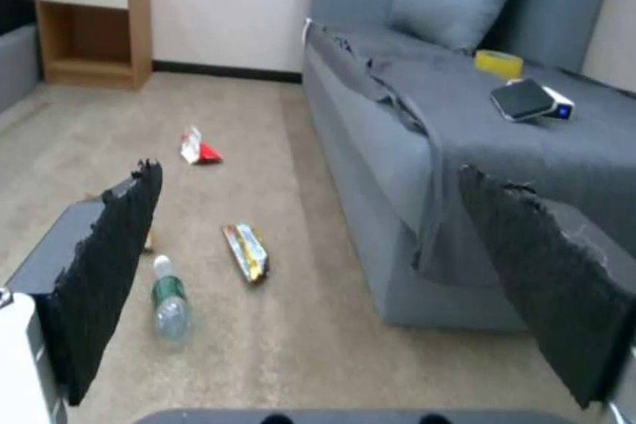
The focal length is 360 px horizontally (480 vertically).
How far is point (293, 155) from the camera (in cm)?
127.3
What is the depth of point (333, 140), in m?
1.096
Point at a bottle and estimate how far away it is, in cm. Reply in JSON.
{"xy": [171, 308], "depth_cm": 60.7}
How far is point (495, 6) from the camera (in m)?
1.165
